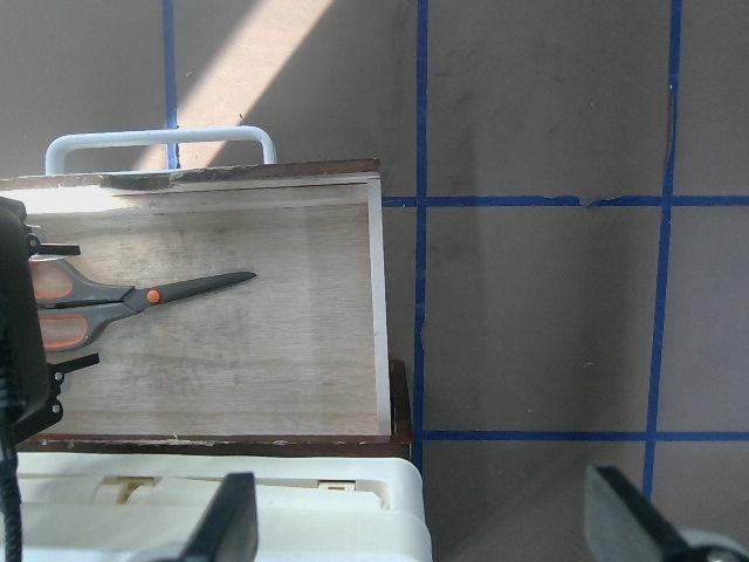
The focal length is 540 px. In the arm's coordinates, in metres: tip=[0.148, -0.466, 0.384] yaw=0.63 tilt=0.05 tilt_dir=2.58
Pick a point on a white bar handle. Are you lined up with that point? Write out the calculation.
White bar handle: at (68, 143)
Where the gripper would land: (399, 317)
Offset right in the picture ≈ -0.237 m
Offset up in the picture ≈ 0.149 m
Picture right, in the arm's axes = (cos(yaw), sin(yaw)) = (cos(0.63), sin(0.63)) = (0.808, 0.589)
Picture up, in the arm's axes = (-sin(yaw), cos(yaw)) = (-0.589, 0.808)
Move = offset right · picture right + offset up · picture up = -0.237 · (0.808, 0.589) + 0.149 · (-0.589, 0.808) = (-0.279, -0.019) m
Goal = tip + move = (0.148, -0.466) + (-0.279, -0.019) = (-0.131, -0.485) m
Length of the move = √((-0.279)² + (-0.019)²) = 0.280 m
Lined up (within 0.02 m)? 0.280 ≥ 0.02, so no
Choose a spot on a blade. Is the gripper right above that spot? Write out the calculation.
Blade: at (138, 299)
Where the gripper would land: (399, 317)
Offset right in the picture ≈ -0.203 m
Offset up in the picture ≈ 0.033 m
Picture right, in the arm's axes = (cos(yaw), sin(yaw)) = (cos(0.63), sin(0.63)) = (0.808, 0.589)
Picture up, in the arm's axes = (-sin(yaw), cos(yaw)) = (-0.589, 0.808)
Move = offset right · picture right + offset up · picture up = -0.203 · (0.808, 0.589) + 0.033 · (-0.589, 0.808) = (-0.183, -0.093) m
Goal = tip + move = (0.148, -0.466) + (-0.183, -0.093) = (-0.035, -0.559) m
Length of the move = √((-0.183)² + (-0.093)²) = 0.205 m
Lined up (within 0.02 m)? 0.205 ≥ 0.02, so no
